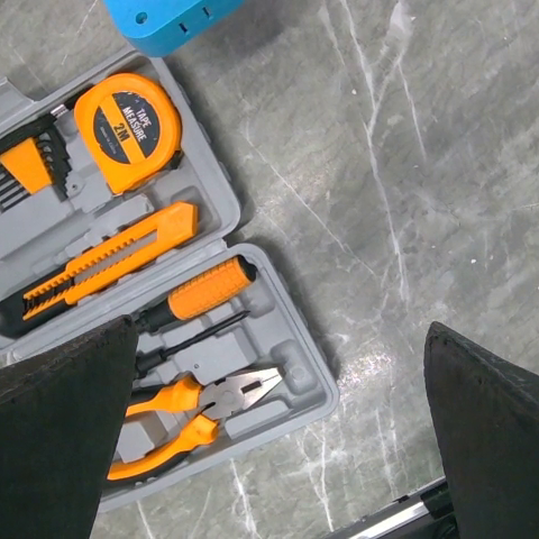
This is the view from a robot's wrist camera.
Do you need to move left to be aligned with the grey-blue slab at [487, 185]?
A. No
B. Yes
A.
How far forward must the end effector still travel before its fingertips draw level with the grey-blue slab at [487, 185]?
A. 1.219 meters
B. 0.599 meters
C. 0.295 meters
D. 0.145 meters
D.
